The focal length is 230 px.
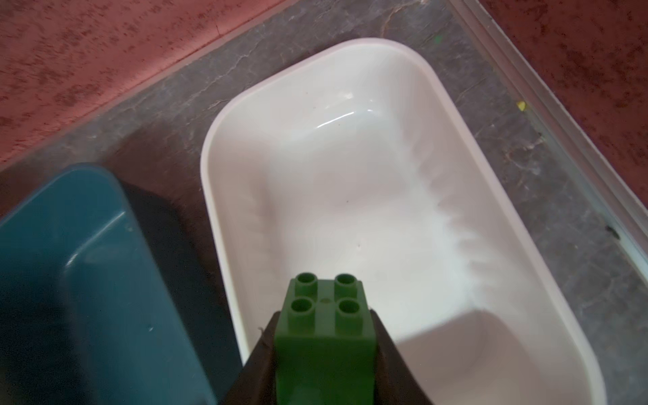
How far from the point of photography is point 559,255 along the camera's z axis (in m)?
0.166

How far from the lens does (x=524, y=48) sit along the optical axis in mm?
245

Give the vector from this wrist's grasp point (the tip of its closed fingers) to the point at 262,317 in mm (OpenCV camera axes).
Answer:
(-37, 24, 56)

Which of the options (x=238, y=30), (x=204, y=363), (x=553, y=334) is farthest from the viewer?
(x=238, y=30)

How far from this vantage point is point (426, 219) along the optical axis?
0.183 meters

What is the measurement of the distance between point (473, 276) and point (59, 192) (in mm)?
327

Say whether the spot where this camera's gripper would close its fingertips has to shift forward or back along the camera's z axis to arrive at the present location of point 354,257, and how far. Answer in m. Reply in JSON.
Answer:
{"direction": "forward", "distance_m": 0.093}

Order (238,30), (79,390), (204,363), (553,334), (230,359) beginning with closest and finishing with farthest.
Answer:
(553,334)
(204,363)
(230,359)
(79,390)
(238,30)

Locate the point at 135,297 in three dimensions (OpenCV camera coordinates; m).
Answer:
(-0.174, 0.089, 0.214)

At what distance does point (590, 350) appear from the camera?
102 millimetres

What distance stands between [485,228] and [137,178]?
1.043ft

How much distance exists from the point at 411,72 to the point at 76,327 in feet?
1.164

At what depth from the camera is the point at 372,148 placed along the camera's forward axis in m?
0.201

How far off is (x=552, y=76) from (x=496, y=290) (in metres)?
0.225

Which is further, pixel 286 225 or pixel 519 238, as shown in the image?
pixel 286 225

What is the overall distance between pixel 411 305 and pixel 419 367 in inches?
1.55

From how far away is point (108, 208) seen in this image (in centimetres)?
21.9

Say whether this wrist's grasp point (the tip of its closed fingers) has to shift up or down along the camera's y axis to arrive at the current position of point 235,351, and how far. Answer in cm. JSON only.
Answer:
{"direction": "down", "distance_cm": 5.7}

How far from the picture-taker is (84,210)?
0.208 meters

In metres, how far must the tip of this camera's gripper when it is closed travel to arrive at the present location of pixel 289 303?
0.024

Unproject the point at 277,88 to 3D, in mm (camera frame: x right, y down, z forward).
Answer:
(-31, -73, 164)

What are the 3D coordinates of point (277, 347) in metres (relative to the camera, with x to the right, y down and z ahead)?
(-0.013, 0.042, 0.068)

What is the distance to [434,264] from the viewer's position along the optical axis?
17.7cm

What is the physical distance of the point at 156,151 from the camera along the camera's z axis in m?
0.248

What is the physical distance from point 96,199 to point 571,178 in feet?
1.299

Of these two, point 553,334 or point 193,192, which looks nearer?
point 553,334

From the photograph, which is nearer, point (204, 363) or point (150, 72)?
point (204, 363)
